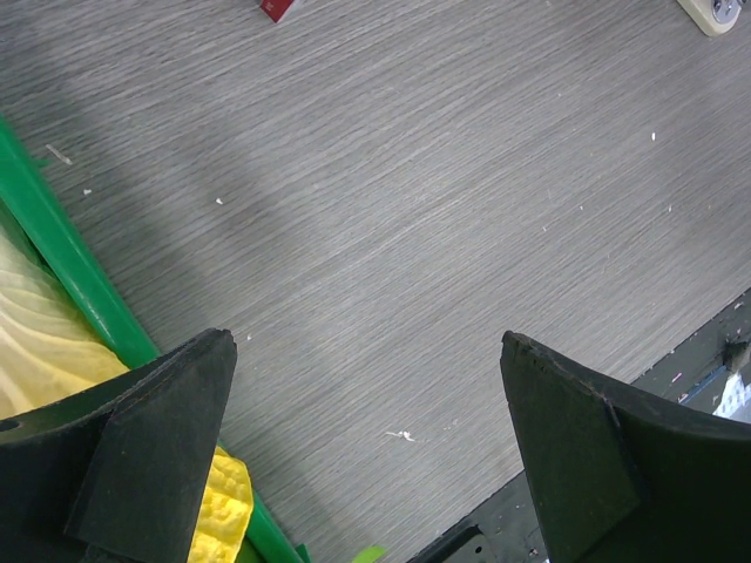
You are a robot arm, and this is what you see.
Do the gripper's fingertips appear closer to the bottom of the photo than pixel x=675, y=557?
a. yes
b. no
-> b.
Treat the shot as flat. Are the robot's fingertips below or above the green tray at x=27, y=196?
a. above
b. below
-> b.
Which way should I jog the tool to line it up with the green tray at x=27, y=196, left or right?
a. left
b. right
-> a.
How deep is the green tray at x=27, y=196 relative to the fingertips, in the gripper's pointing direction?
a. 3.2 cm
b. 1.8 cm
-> a.
